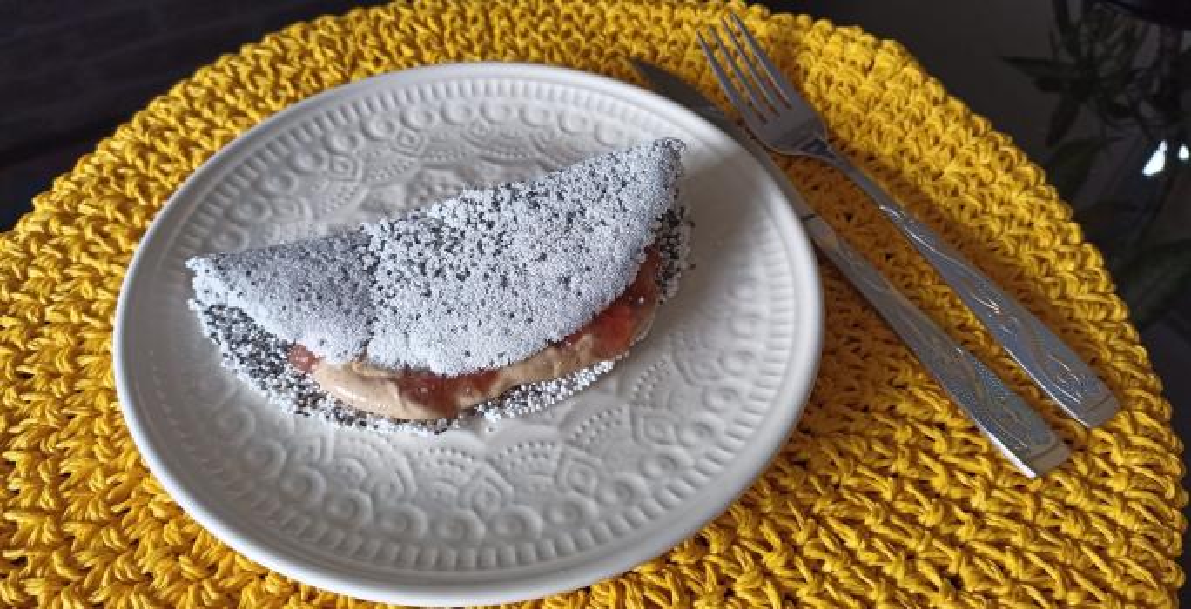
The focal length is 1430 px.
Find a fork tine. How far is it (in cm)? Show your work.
Pixel: (740, 75)
Opposite edges: (711, 28), (765, 117)
Apparent span = √((765 - 711)² + (117 - 28)²) = 104 px
Actual span ≈ 3.5 cm
Depth = focal length × actual span / apparent span = 1430 × 3.5 / 104 = 48.1 cm
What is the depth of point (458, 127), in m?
0.469
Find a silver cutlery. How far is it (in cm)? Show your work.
Pixel: (902, 314)
Opposite edges: (634, 60), (1052, 467)
Apparent span = √((1052 - 634)² + (467 - 60)²) = 583 px
Actual span ≈ 16.4 cm
Depth = focal length × actual span / apparent span = 1430 × 16.4 / 583 = 40.2 cm
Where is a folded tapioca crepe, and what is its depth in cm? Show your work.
Pixel: (455, 296)
Opposite edges: (225, 355), (685, 240)
Apparent span = √((685 - 225)² + (355 - 240)²) = 474 px
Actual span ≈ 13.1 cm
Depth = focal length × actual span / apparent span = 1430 × 13.1 / 474 = 39.5 cm
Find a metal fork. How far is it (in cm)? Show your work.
Pixel: (967, 282)
Opposite edges: (699, 35), (1106, 418)
Apparent span = √((1106 - 699)² + (418 - 35)²) = 559 px
Actual span ≈ 16.6 cm
Depth = focal length × actual span / apparent span = 1430 × 16.6 / 559 = 42.5 cm
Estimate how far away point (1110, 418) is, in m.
0.398
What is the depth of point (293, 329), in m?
0.388
